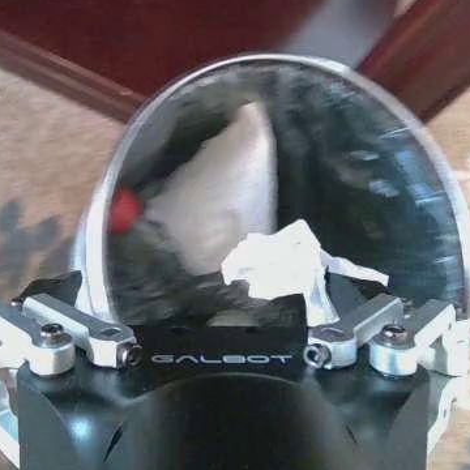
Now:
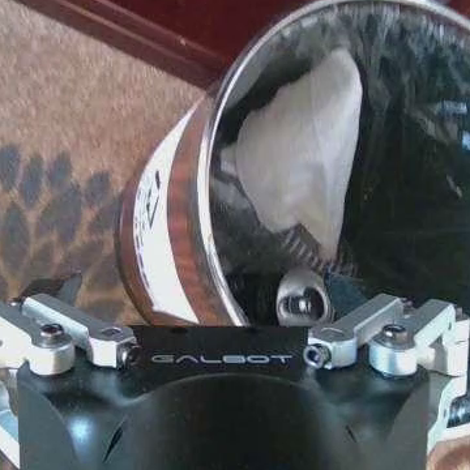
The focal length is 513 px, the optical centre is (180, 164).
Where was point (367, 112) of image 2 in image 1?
[283, 161]
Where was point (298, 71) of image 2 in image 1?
[220, 123]
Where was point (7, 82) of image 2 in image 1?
out of view
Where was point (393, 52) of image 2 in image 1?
[299, 106]
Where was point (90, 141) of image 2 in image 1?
[41, 188]
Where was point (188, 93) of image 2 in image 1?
hidden
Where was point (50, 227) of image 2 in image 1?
out of view
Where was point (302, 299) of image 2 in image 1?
hidden
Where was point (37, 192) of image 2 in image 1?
out of view
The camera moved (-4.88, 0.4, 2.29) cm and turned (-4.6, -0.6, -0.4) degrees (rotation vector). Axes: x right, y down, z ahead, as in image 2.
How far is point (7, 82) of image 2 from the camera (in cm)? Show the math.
Match in image 1: out of view, so can't triangulate
Estimated depth ~ 49.3 cm
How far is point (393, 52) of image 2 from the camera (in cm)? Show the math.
Match in image 1: (299, 106)
Lens distortion: small
Corrected for the turn = (299, 106) rotated by (4.6, 0.6, 0.4) degrees = (307, 64)
Shift in x = 307 - 393 = -86 px
Pixels from centre = 307 - 180 = 127 px
Depth = (focal length * move right - pixels from centre * move ahead) / shift = (513 * (-4.88) - 127 * 2.29) / (-86) = (-2503.44 - 290.83) / (-86) = -2794.27 / (-86) = 32.5 cm
